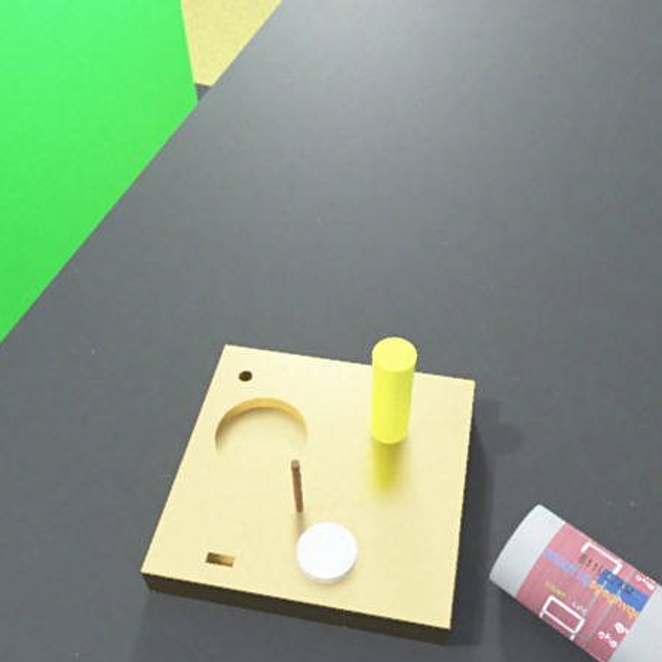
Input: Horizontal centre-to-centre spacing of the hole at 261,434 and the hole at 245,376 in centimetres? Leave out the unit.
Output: 4.2
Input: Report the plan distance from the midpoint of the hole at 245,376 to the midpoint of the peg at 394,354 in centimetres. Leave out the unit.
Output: 8.9
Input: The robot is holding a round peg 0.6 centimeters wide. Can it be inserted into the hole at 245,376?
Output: yep
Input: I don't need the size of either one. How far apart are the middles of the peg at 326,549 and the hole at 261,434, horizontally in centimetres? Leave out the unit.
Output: 8.0
